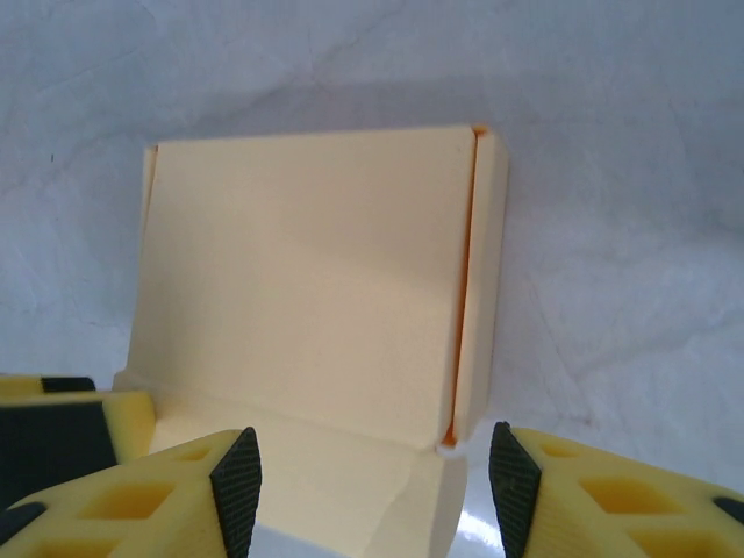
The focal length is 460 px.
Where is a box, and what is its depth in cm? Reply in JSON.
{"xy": [302, 291], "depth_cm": 15.9}
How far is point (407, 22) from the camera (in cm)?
19.5
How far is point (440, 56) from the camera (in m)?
0.190
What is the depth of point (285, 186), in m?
0.164
